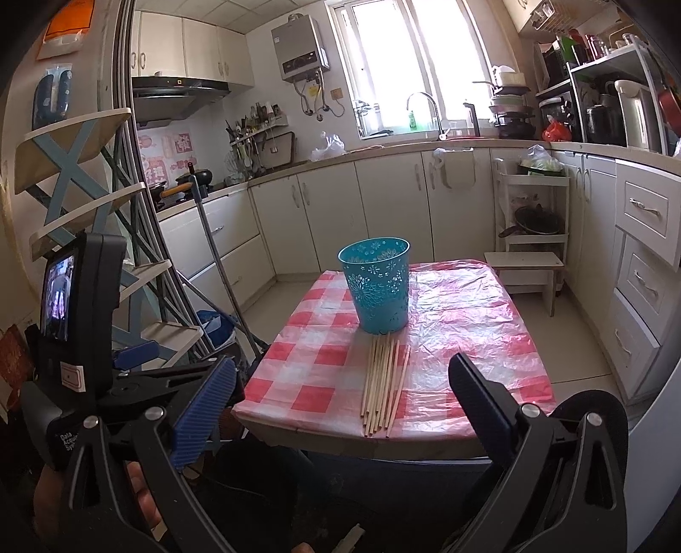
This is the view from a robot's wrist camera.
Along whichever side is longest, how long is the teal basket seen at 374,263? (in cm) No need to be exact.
19 cm
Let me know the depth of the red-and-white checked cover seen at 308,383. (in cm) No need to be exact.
41 cm
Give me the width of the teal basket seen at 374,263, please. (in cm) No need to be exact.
11 cm
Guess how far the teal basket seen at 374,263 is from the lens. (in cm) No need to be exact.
42 cm
